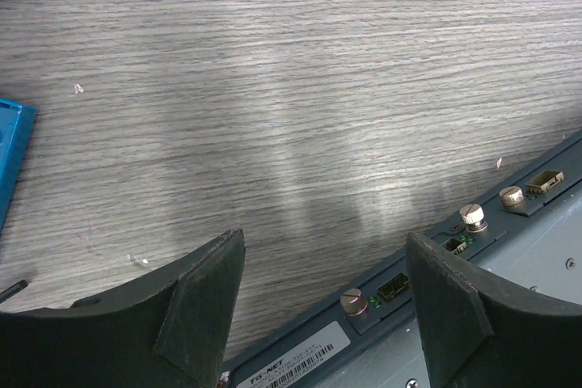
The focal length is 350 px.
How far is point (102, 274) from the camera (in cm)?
14.0
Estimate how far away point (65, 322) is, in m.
0.049
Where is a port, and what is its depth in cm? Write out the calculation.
Location: (550, 178)
Edge pixels: (529, 192), (560, 171)
Apparent size = √((560 − 529)² + (192 − 171)²) = 37 px
Actual size ≈ 1.8 cm
Depth = focal length × actual size ÷ apparent size = 350 × 1.8 ÷ 37 = 17.0 cm
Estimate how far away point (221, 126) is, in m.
0.147
